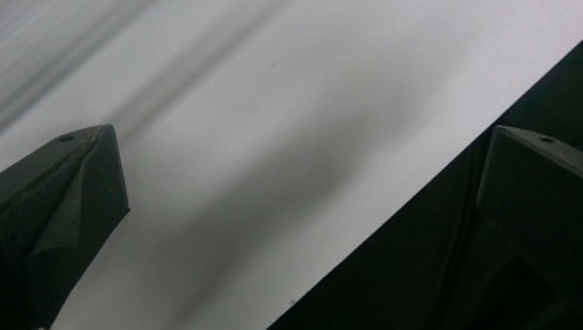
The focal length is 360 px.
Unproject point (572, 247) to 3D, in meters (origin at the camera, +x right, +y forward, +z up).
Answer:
(0.054, 0.070, -0.016)

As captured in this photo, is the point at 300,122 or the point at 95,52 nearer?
the point at 95,52

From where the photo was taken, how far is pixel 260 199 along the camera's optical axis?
111mm

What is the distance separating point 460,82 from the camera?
0.12 meters

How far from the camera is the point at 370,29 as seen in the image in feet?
0.35

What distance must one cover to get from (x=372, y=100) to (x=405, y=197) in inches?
1.48

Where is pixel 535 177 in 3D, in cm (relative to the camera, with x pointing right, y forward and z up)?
(5.2, 7.7, -0.3)

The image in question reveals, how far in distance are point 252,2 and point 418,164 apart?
75mm

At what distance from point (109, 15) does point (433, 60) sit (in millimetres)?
94

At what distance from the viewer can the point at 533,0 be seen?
11.9cm

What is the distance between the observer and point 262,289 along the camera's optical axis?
12.1 centimetres

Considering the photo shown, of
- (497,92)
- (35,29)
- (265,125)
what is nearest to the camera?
(35,29)

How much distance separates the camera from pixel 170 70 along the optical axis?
0.09m

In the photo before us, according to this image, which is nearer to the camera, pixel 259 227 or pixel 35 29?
pixel 35 29

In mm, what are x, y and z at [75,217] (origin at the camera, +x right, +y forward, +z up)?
(-40, 67, -10)

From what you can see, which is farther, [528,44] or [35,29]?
[528,44]

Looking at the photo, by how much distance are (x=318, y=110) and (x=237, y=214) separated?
0.130ft

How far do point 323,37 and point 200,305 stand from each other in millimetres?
91

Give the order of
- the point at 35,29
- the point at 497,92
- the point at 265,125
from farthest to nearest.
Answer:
the point at 497,92
the point at 265,125
the point at 35,29

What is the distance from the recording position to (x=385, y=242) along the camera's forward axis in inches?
7.31

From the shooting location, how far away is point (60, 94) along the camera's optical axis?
0.09m

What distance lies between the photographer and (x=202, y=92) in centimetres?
9.7

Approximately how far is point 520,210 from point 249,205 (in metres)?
0.07
